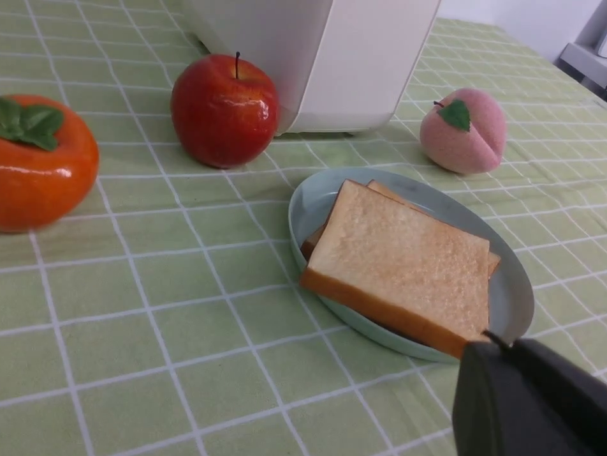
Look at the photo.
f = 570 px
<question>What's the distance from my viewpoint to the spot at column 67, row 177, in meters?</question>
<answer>0.301 m</answer>
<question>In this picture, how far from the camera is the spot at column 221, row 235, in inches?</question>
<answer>14.9 in</answer>
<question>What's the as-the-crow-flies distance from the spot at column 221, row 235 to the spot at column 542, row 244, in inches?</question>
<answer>11.9 in</answer>
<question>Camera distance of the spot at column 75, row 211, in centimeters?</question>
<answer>34.7 cm</answer>
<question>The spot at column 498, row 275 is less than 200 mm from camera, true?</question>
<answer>No</answer>
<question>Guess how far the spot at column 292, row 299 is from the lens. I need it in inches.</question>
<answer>14.0 in</answer>
